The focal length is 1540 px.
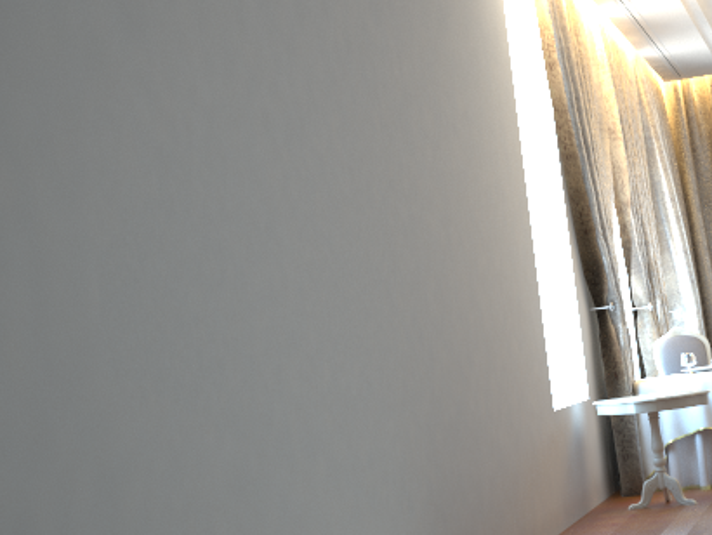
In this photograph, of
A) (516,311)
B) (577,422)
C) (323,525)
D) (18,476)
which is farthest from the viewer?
(577,422)

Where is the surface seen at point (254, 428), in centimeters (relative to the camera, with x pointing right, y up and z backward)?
(-35, -55, -533)

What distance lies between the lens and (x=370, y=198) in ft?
22.8

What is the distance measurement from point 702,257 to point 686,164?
43.2 inches

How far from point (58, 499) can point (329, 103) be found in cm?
290

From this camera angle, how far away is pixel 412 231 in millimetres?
7524

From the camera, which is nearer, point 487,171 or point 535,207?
point 487,171

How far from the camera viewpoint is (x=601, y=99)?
13205 millimetres

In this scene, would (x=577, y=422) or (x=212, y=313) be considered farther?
(x=577, y=422)

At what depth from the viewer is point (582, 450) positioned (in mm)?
11032

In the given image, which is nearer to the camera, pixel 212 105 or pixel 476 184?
pixel 212 105

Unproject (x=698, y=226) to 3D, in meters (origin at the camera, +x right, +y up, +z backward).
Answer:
(3.93, 0.47, -17.51)

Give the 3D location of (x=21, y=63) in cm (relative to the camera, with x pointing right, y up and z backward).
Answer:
(-89, 54, -411)

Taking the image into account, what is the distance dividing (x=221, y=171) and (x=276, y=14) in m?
1.00

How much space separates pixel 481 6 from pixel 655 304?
5.45m

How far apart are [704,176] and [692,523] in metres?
8.78

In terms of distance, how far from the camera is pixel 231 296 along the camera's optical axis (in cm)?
528

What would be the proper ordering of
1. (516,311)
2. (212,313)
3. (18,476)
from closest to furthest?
(18,476)
(212,313)
(516,311)

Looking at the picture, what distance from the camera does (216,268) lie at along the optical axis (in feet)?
17.0

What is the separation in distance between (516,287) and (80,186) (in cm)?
559

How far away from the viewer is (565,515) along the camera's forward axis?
10147 mm

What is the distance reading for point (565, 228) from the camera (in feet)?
38.2

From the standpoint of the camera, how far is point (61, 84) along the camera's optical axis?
4311mm
